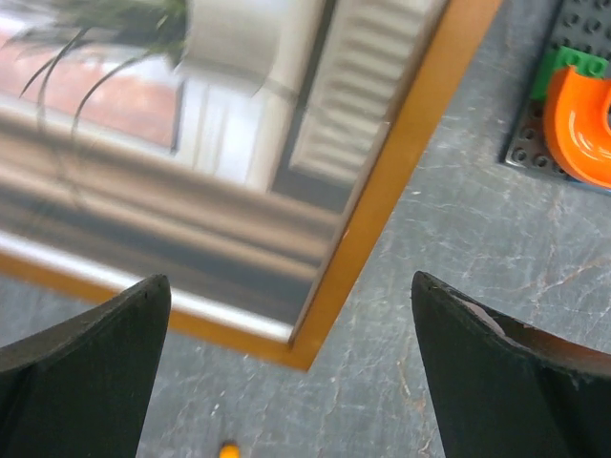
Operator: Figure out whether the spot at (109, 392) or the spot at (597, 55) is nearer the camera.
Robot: The spot at (109, 392)
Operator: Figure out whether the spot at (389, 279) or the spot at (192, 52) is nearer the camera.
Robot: The spot at (192, 52)
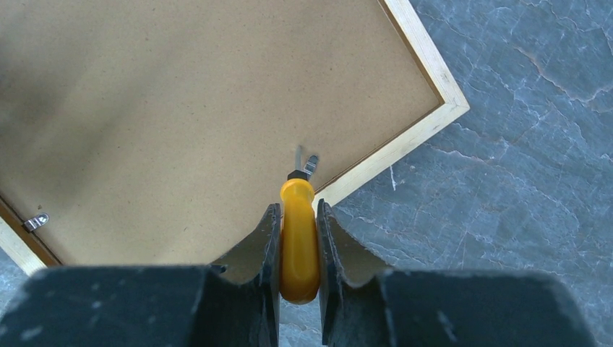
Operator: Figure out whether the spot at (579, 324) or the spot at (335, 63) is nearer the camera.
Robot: The spot at (579, 324)
